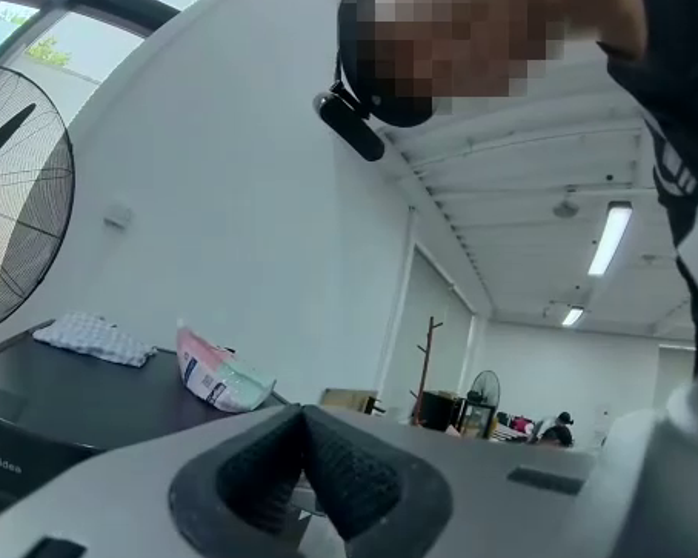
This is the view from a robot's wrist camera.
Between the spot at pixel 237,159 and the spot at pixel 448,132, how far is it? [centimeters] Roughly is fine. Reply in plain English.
The estimated distance from the spot at pixel 237,159 to the spot at pixel 448,132 is 169 cm.
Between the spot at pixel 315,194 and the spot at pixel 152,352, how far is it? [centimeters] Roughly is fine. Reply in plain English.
The estimated distance from the spot at pixel 315,194 to the spot at pixel 152,352 is 127 cm.
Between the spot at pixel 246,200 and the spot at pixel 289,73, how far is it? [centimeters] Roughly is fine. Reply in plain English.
The estimated distance from the spot at pixel 246,200 to the spot at pixel 289,73 is 104 cm.
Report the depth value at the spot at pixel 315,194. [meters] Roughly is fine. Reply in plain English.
Looking through the camera, the spot at pixel 315,194 is about 1.45 m away.
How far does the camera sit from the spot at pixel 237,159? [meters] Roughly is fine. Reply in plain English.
The estimated depth of the spot at pixel 237,159 from the camera is 1.05 m.
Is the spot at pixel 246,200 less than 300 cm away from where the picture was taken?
yes
